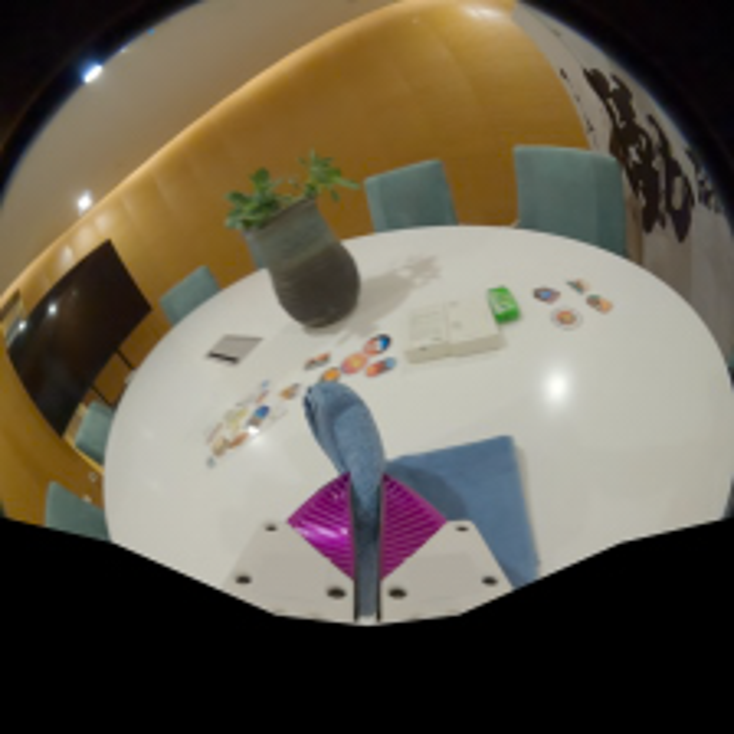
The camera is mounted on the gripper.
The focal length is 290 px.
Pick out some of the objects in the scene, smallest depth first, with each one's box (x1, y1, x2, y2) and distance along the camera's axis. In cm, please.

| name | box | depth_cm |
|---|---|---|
| round colorful sticker | [550, 308, 583, 331] | 38.4 |
| green box | [488, 288, 521, 324] | 44.9 |
| green plant | [226, 151, 360, 229] | 46.5 |
| round colorful sticker | [367, 357, 396, 377] | 48.7 |
| round colorful sticker | [341, 354, 367, 374] | 52.5 |
| round colorful sticker | [321, 367, 341, 383] | 53.2 |
| round colorful sticker | [364, 334, 390, 354] | 54.0 |
| gray plant pot | [246, 200, 360, 328] | 57.8 |
| teal chair | [364, 161, 459, 233] | 125.2 |
| teal chair | [161, 265, 220, 324] | 178.4 |

